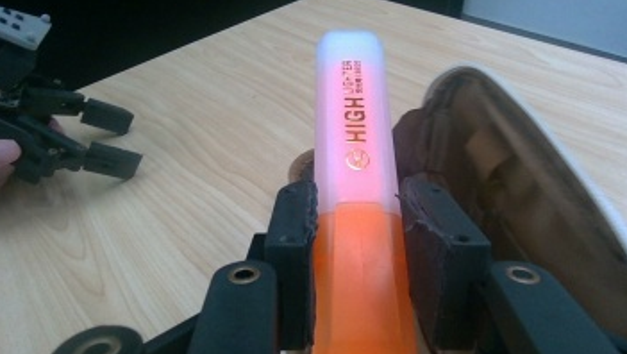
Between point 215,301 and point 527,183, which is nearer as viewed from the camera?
point 215,301

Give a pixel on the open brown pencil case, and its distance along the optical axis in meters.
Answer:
(520, 197), 0.173 meters

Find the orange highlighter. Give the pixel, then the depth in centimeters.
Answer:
(359,197), 10.2 centimeters

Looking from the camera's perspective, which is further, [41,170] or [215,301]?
[41,170]

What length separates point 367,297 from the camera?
0.087 meters

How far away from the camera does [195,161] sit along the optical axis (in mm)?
345

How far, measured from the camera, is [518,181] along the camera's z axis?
174mm

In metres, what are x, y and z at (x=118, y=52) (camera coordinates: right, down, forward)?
(-0.296, -0.189, 0.605)

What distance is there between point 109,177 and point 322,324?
12.37 inches

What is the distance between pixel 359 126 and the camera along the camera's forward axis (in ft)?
0.409

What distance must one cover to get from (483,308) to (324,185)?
2.04 inches

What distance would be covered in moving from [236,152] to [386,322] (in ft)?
0.924

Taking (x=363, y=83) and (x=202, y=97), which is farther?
(x=202, y=97)

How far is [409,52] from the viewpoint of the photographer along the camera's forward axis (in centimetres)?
45.6

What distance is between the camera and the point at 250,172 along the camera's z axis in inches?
12.84

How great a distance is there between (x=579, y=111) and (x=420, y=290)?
1.141 ft

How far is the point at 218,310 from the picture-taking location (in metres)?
0.061

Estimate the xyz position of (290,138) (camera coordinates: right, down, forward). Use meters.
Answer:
(-0.021, -0.035, 0.356)

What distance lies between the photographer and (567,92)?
14.41 inches
